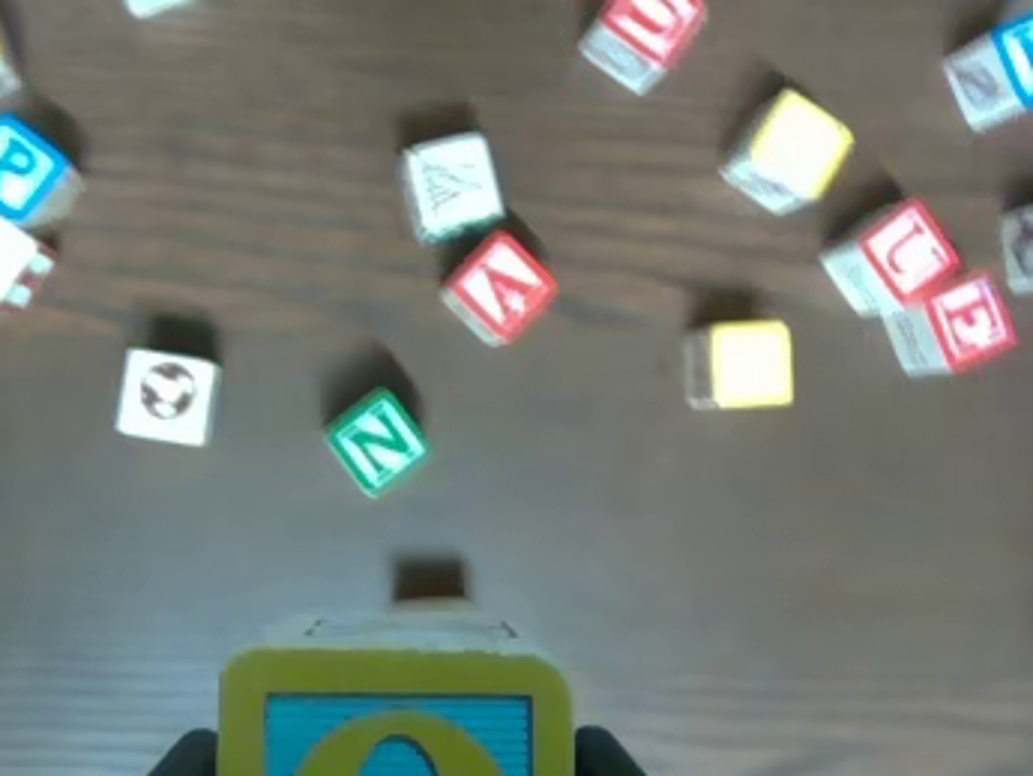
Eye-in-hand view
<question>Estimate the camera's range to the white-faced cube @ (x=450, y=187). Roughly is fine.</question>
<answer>36 centimetres</answer>
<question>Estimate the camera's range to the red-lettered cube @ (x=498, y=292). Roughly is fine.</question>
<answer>36 centimetres</answer>
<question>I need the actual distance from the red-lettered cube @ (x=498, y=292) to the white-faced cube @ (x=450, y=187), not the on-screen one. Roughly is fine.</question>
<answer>4 centimetres</answer>
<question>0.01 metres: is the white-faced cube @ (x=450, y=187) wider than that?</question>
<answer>yes</answer>
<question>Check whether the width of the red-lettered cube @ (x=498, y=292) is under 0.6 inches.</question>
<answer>no</answer>
